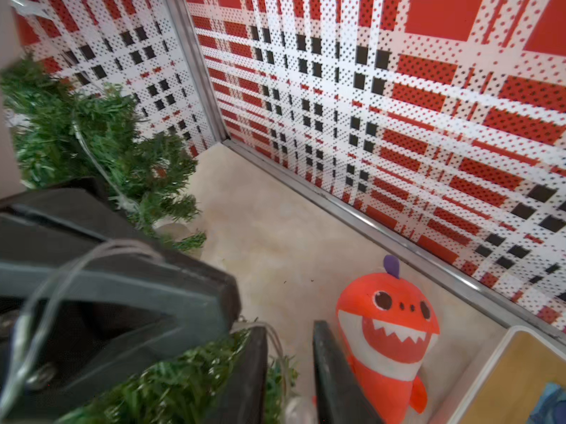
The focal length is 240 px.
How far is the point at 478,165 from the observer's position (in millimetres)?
310

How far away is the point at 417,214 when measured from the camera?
1.434 ft

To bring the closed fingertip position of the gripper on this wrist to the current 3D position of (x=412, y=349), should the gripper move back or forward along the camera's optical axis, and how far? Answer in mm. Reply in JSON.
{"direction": "forward", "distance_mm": 180}

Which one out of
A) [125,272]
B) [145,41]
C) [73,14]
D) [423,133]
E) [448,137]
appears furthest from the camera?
[145,41]

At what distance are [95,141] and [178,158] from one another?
0.086 metres

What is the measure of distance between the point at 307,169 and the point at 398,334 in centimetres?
39.5

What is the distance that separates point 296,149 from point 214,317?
1.735ft

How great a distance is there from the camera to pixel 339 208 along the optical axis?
1.748ft

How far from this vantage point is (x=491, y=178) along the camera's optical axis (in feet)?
1.016

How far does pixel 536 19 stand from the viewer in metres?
0.202

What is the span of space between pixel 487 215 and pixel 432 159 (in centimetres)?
11.1

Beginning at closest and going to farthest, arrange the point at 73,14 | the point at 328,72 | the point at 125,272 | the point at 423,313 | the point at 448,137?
the point at 125,272 < the point at 423,313 < the point at 448,137 < the point at 328,72 < the point at 73,14

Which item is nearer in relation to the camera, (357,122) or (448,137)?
(448,137)

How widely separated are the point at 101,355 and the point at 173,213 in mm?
241

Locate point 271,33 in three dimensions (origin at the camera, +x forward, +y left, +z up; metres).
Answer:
(0.411, 0.020, 0.291)

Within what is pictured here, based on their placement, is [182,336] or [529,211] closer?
[182,336]

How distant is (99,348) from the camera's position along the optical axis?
90 millimetres

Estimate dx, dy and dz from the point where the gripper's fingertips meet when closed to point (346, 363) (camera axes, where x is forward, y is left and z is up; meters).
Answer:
(-0.021, -0.018, 0.005)

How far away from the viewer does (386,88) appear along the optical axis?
0.333 meters

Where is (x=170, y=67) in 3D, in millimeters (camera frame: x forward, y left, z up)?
(575, 272, 327)

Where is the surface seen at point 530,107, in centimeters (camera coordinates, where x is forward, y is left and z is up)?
(24.0, -25.8, 10.2)

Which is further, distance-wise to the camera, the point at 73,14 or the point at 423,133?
the point at 73,14

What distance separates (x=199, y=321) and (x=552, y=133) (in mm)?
365

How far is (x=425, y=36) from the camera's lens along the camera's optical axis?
265 millimetres

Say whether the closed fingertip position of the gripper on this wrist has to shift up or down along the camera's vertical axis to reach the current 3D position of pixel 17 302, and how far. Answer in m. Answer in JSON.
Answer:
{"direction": "up", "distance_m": 0.023}

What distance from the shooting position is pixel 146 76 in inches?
21.67

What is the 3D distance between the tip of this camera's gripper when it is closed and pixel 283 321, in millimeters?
312
